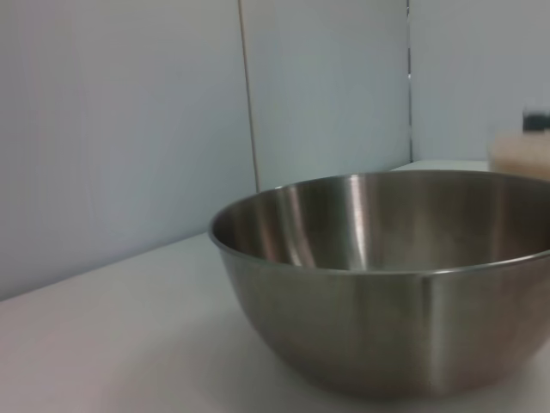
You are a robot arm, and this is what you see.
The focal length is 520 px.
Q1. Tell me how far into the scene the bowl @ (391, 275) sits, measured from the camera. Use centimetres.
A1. 21.4

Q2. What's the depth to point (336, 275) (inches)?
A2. 8.7

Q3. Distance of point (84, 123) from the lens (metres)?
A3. 0.528

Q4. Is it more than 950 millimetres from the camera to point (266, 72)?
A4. No.

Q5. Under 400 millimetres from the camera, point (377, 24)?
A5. No.

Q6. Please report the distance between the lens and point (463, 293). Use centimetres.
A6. 21.6

